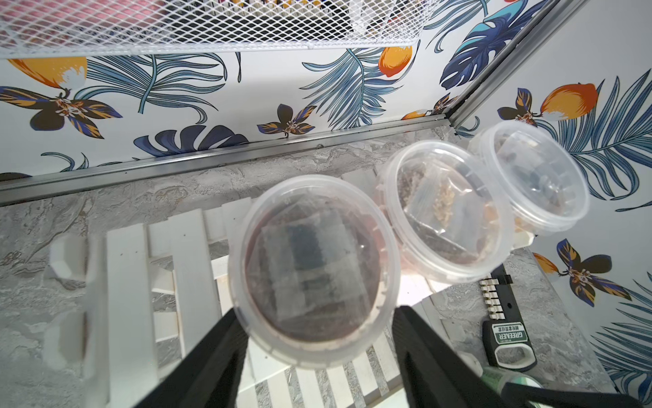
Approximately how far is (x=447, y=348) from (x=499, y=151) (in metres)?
0.12

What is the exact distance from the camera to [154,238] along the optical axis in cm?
14.0

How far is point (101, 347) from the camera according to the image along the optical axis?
0.370ft

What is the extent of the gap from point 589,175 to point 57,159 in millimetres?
1011

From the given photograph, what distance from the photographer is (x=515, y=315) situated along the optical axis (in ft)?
1.48

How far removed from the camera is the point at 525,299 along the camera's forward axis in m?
0.48

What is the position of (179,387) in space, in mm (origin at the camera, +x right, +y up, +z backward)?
(-36, -47, -58)

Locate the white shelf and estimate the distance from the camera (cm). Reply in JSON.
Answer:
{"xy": [127, 283], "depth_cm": 12.6}

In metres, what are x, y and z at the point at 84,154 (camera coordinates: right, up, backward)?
(-0.413, 0.060, -0.397)

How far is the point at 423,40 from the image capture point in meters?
0.43

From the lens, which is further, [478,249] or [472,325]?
[472,325]

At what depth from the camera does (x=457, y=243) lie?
10.8 centimetres

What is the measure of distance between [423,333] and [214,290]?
4.35 inches

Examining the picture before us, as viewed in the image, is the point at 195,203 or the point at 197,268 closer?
the point at 197,268

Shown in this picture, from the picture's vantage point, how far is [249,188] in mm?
455

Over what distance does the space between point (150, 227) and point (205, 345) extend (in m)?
0.10

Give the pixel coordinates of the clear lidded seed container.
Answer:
(313, 268)

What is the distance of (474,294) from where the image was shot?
46.5 cm

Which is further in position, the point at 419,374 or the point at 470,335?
the point at 470,335
